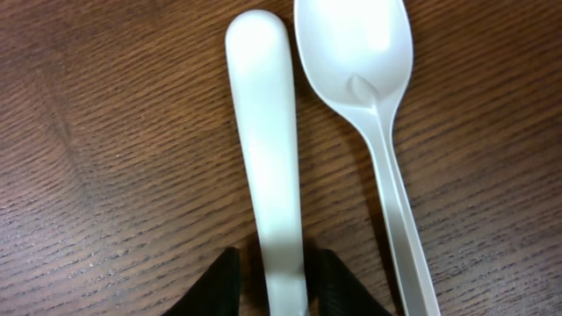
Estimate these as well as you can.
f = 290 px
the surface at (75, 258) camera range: 10 centimetres.
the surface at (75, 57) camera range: 11 centimetres.
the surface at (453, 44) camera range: 10 centimetres.
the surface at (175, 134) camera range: 10 centimetres.
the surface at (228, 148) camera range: 10 centimetres.
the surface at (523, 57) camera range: 10 centimetres.
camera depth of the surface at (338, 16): 10 centimetres.
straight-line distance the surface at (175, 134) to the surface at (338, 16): 7 centimetres.
